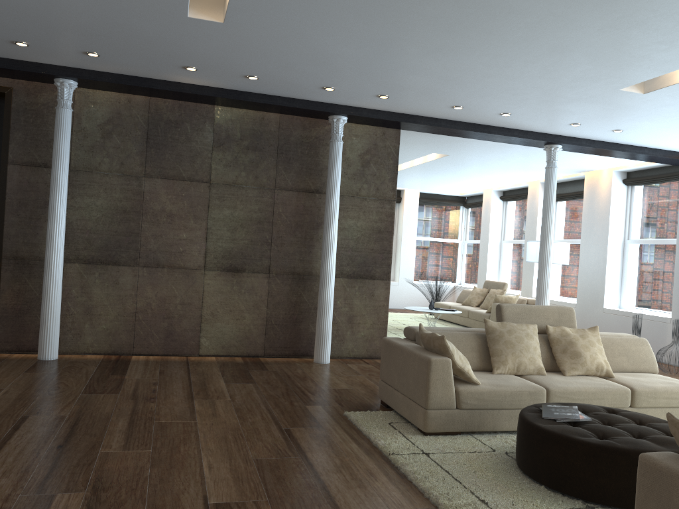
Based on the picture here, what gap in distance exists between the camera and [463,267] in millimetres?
15440

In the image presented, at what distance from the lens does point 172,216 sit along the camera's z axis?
21.8ft

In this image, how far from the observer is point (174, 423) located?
4.21m

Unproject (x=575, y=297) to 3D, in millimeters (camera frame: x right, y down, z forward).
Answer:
(4461, 822, 11127)

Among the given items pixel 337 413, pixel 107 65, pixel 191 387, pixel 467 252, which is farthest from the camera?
pixel 467 252

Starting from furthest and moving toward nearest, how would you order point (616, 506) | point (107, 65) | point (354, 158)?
point (354, 158)
point (107, 65)
point (616, 506)

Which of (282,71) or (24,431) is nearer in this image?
(24,431)

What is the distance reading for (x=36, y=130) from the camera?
6.26 m

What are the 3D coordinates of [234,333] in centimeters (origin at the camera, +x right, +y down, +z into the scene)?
(-123, 93, 688)

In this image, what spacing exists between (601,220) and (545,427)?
7.56 metres

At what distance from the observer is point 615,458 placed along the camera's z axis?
315 cm

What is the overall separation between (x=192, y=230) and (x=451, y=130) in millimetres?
3328

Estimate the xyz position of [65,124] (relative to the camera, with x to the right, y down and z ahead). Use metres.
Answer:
(-2.83, -1.34, 6.07)

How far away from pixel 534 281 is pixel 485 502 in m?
9.33

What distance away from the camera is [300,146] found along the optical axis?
7.05m

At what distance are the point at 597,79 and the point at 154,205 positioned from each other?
469cm

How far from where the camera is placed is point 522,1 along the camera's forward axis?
3796mm

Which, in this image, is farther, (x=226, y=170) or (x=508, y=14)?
(x=226, y=170)

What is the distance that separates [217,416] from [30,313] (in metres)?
3.06

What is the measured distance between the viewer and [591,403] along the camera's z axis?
181 inches

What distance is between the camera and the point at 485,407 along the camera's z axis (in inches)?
171

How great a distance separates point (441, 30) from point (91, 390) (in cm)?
405

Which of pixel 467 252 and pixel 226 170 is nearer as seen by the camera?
pixel 226 170
